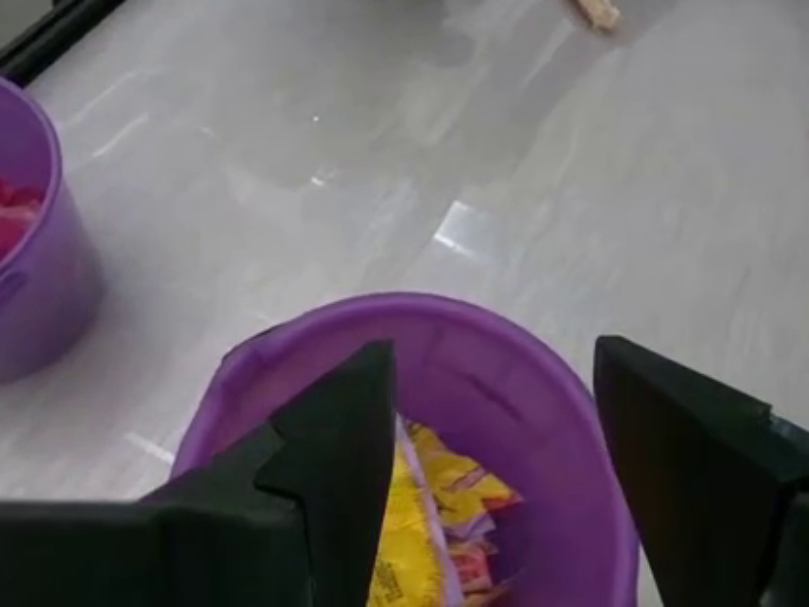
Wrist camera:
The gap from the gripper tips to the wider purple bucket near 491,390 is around 18cm.
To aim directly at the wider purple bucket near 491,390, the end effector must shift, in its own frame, down.
